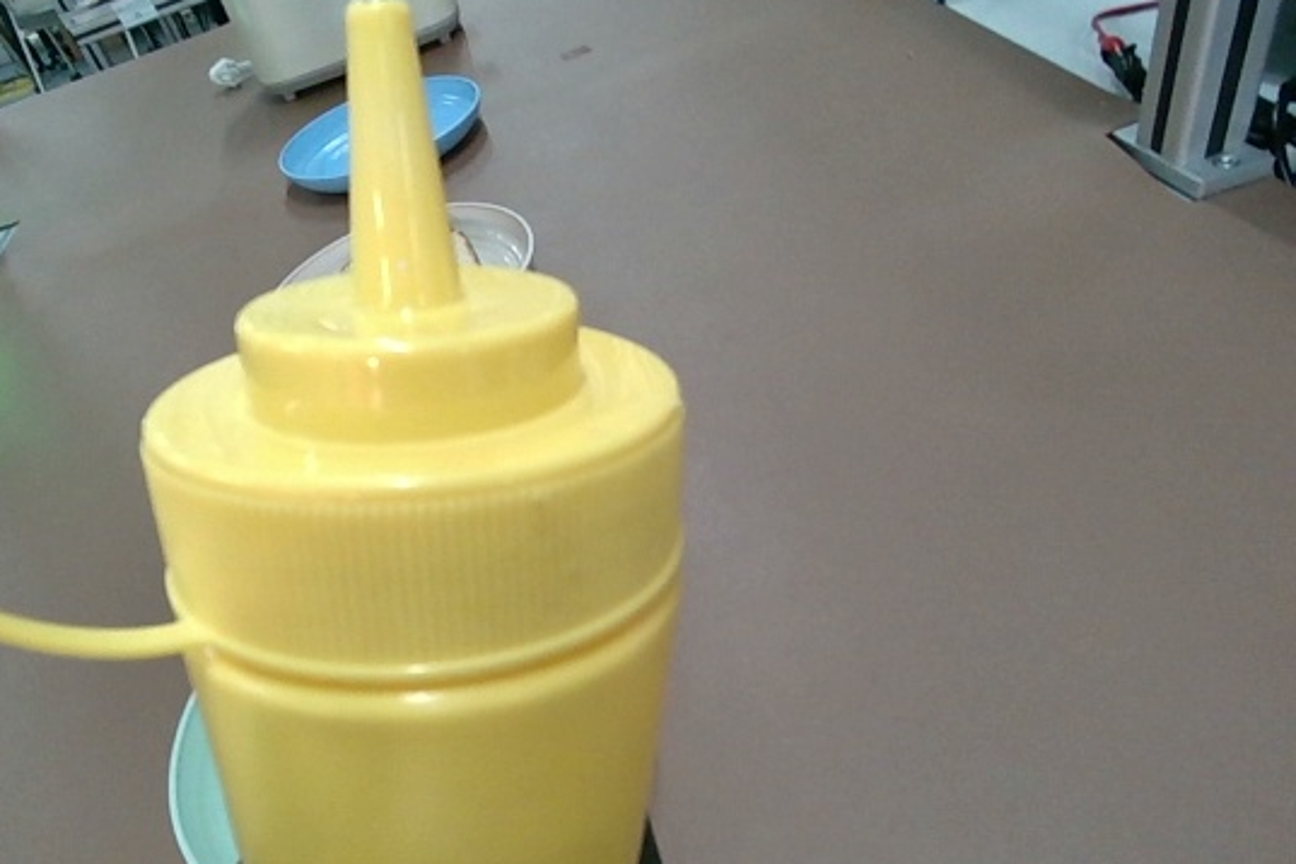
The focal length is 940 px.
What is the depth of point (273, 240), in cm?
80.6
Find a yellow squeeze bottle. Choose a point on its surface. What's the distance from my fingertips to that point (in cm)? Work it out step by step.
Where the fingertips would meet: at (468, 851), depth ≈ 16.4 cm
Yellow squeeze bottle: at (418, 493), depth ≈ 8.0 cm
Ahead = object depth - fingertip depth = 8.0 - 16.4 = -8.4 cm
Right of the fingertips ≈ 0.1 cm
Down from the fingertips ≈ -6.1 cm
Total distance = √(ahead² + right² + down²) = √((-8.4)² + 0.1² + (-6.1)²) = 10.4 cm
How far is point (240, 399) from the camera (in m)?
0.091
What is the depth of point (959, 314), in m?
0.488
